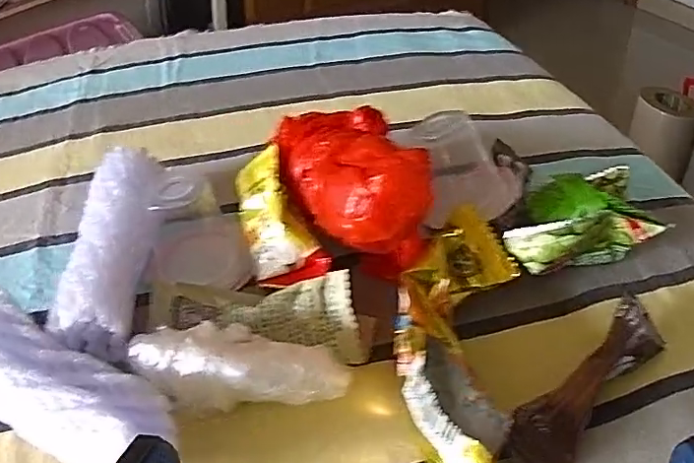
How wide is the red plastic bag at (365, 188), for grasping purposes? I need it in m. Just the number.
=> 0.040
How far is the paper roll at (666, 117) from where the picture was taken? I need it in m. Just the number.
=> 1.006
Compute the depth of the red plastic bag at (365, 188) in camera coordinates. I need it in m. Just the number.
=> 0.195
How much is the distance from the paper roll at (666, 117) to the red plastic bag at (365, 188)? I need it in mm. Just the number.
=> 960
